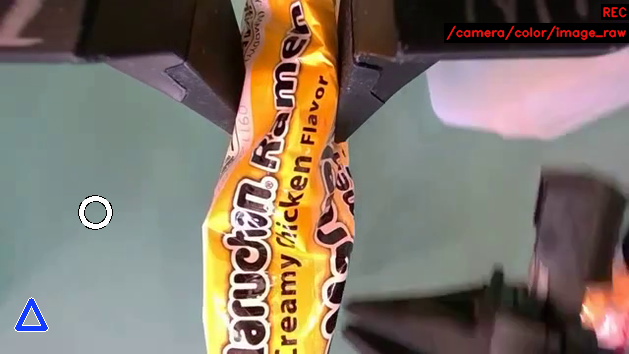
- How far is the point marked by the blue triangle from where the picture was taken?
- 137mm
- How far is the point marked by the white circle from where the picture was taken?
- 142mm
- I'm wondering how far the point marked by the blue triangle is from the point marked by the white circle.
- 50mm
